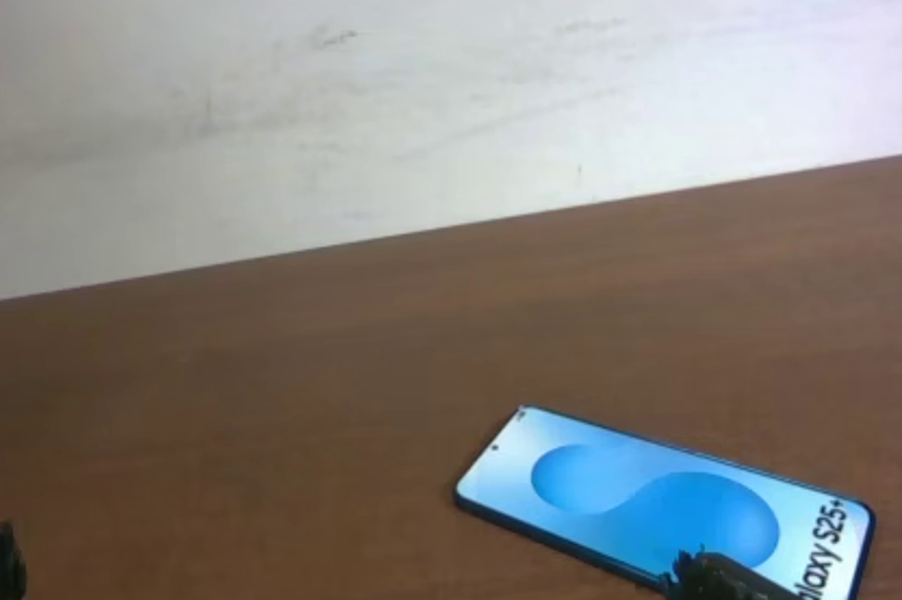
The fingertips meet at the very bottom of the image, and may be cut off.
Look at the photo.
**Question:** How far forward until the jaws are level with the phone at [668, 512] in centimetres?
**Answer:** 16.6 cm

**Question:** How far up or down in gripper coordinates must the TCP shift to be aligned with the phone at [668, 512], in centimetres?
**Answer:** Down by 12.7 cm

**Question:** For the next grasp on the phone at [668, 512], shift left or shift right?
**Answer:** Right

